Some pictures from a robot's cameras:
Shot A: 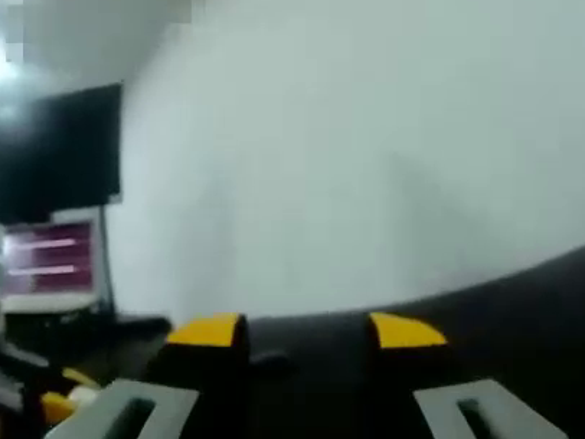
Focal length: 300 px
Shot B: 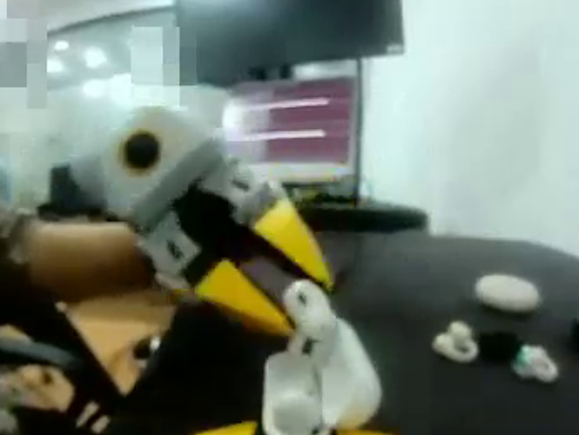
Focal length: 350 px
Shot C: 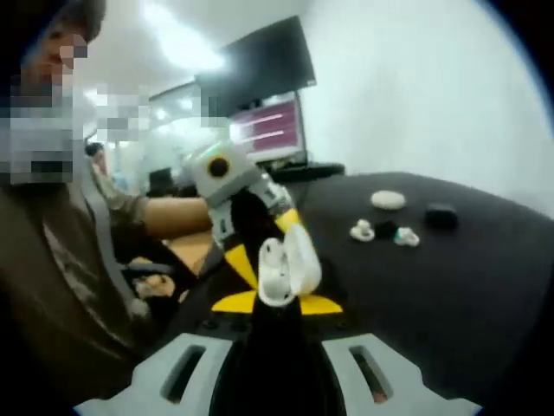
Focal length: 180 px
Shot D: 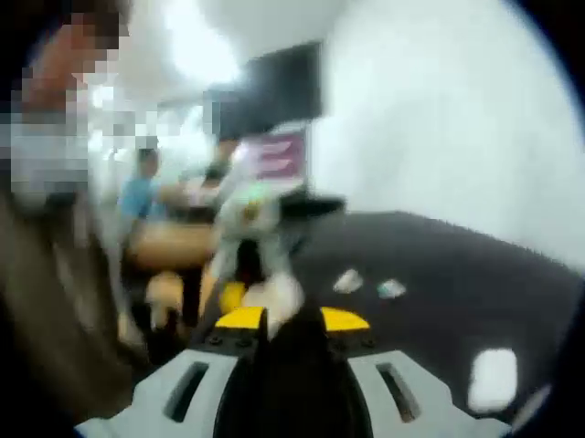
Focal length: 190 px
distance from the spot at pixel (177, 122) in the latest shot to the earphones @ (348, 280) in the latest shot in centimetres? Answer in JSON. {"value_cm": 299}
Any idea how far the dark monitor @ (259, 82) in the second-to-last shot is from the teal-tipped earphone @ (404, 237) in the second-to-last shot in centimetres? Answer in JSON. {"value_cm": 78}
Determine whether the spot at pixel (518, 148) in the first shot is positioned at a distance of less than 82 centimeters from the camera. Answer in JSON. {"value": true}
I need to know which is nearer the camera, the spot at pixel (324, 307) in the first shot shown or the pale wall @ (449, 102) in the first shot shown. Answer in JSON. {"value": "pale wall @ (449, 102) in the first shot shown"}
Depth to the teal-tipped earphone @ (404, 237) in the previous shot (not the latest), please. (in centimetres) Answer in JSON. {"value_cm": 16}
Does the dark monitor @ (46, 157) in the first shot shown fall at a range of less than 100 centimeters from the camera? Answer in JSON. {"value": true}
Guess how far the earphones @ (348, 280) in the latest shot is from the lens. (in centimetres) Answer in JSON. {"value_cm": 29}
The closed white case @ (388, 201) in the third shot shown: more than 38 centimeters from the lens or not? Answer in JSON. {"value": false}
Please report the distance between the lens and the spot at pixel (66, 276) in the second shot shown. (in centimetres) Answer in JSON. {"value_cm": 29}
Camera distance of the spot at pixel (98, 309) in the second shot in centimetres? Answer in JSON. {"value_cm": 231}
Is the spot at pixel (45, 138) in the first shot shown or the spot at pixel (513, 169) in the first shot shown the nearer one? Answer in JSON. {"value": "spot at pixel (513, 169) in the first shot shown"}
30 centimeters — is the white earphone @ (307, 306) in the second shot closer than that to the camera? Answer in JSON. {"value": true}
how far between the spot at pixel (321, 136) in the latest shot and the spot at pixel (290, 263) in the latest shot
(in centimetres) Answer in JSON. {"value_cm": 132}
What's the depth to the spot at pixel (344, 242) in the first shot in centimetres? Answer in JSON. {"value_cm": 70}
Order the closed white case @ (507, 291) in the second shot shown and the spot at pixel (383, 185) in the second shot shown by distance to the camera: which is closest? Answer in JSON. {"value": "closed white case @ (507, 291) in the second shot shown"}
